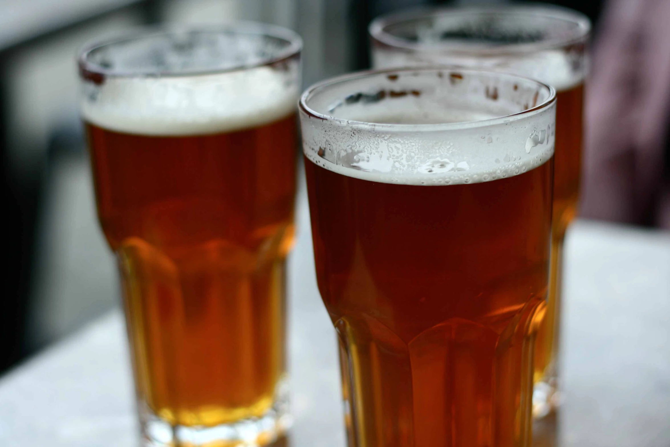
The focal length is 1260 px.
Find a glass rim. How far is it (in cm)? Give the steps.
Pixel: (420, 127)
Opposite edges: (298, 101), (555, 99)
Apparent span = √((555 − 298)² + (101 − 99)²) = 257 px
True span ≈ 8.8 cm
Distance = focal length × true span / apparent span = 1260 × 8.8 / 257 = 43.1 cm
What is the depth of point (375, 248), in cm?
43.5
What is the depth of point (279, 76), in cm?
51.4
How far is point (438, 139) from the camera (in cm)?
41.8
